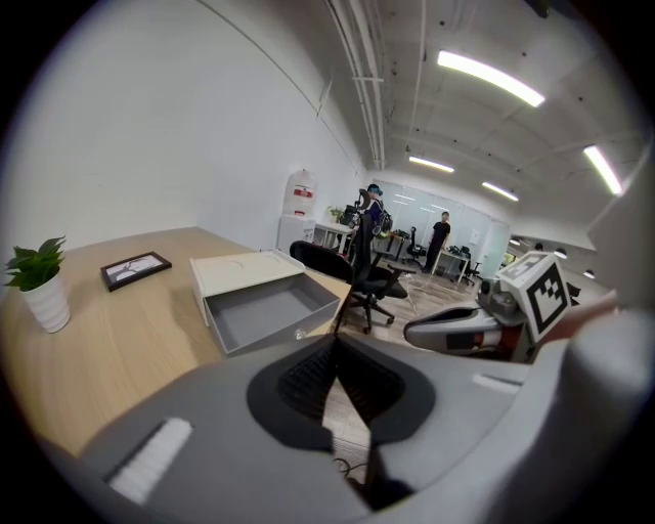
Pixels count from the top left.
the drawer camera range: 30 cm
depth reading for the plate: plate not visible
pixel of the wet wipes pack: not in view
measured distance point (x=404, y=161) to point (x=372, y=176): 110 cm
